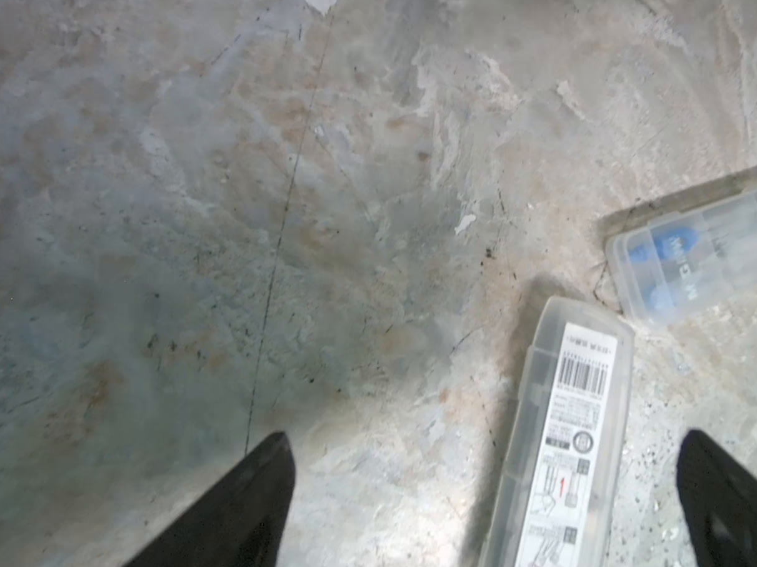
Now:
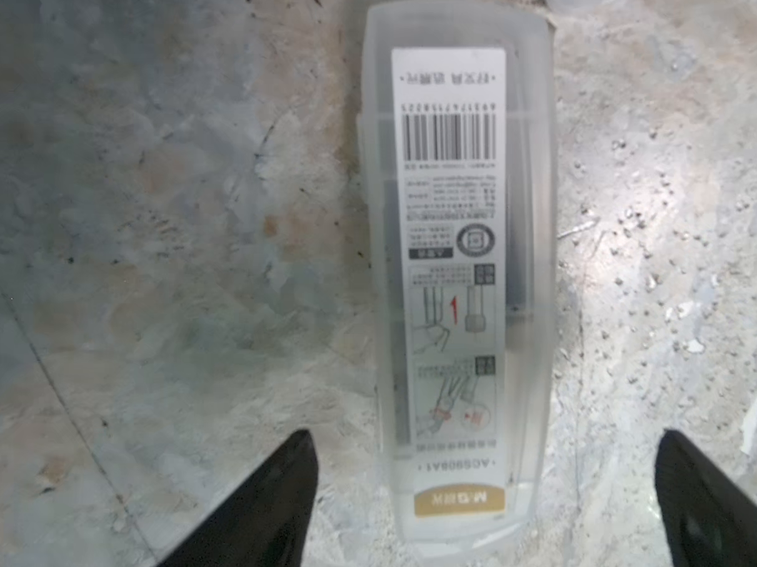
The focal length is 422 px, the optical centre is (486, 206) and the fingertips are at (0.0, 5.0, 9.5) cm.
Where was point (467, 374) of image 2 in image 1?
[558, 540]
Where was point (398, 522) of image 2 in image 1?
out of view
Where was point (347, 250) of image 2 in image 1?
[483, 427]
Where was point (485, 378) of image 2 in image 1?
[568, 545]
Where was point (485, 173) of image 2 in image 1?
[596, 402]
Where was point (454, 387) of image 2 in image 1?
[548, 548]
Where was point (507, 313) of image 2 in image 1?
[590, 498]
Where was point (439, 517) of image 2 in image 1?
out of view
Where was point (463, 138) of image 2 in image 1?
[589, 379]
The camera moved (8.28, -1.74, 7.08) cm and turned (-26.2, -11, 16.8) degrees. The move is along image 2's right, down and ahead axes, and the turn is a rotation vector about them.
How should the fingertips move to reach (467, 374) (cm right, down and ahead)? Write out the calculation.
Match in image 1: (558, 540)
Lens distortion: small
With the camera's turn undone = (558, 540) rotated by (26.2, 11, -16.8) degrees = (679, 271)
Shift in x = 679 - 467 = 212 px
Pixels from centre = 679 - 486 = 193 px
Depth = (focal length · move right - pixels from centre · move ahead) / shift = (422 · 8.28 - 193 · 7.08) / 212 = (3494.16 - 1366.44) / 212 = 2127.72 / 212 = 10.0 cm
Right of the camera ≈ -0.4 cm
Down from the camera ≈ 3.8 cm
Offset = (right, down, depth) - fingertips = (-0.4, 3.8, 10.0) - (0.0, 5.0, 9.5) = (-0.4, -1.2, 0.5) cm
Would closing now pinch that exact spot? maybe
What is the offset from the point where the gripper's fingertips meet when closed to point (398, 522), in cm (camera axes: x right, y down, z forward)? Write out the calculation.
Match in image 1: out of view, so can't triangulate
Depth by eye ≈ 11.1 cm
Right of the camera ≈ -2.3 cm
Down from the camera ≈ 7.8 cm
Offset = (right, down, depth) - fingertips = (-2.3, 7.8, 11.1) - (0.0, 5.0, 9.5) = (-2.3, 2.8, 1.6) cm
Would closing now pinch that exact spot? no
